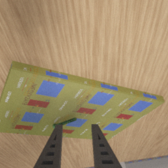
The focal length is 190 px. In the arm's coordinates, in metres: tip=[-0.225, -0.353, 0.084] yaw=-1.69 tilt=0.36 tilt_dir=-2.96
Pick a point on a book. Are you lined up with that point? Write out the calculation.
Book: pixel (66, 100)
Going straight down, the gripper lands at: (66, 47)
Error right in the picture ≈ -0.005 m
Error up in the picture ≈ -0.080 m
Picture right, in the arm's axes = (cos(yaw), sin(yaw)) = (cos(-1.69), sin(-1.69)) = (-0.119, -0.993)
Picture up, in the arm's axes = (-sin(yaw), cos(yaw)) = (0.993, -0.119)
Move = error right × picture right + error up × picture up = -0.005 × (-0.119, -0.993) + (-0.080) × (0.993, -0.119) = (-0.079, 0.014) m
Goal = tip + move = (-0.225, -0.353) + (-0.079, 0.014) = (-0.304, -0.339) m
Distance to move = √((-0.079)² + 0.014²) = 0.080 m
Lined up (within 0.02 m)? 0.080 ≥ 0.02, so no
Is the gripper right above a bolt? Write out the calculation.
Bolt: pixel (65, 122)
Going straight down, the gripper lands at: (66, 47)
Error right in the picture ≈ -0.009 m
Error up in the picture ≈ -0.131 m
Picture right, in the arm's axes = (cos(yaw), sin(yaw)) = (cos(-1.69), sin(-1.69)) = (-0.119, -0.993)
Picture up, in the arm's axes = (-sin(yaw), cos(yaw)) = (0.993, -0.119)
Move = error right × picture right + error up × picture up = -0.009 × (-0.119, -0.993) + (-0.131) × (0.993, -0.119) = (-0.129, 0.025) m
Goal = tip + move = (-0.225, -0.353) + (-0.129, 0.025) = (-0.354, -0.328) m
Distance to move = √((-0.129)² + 0.025²) = 0.131 m
Lined up (within 0.02 m)? 0.131 ≥ 0.02, so no
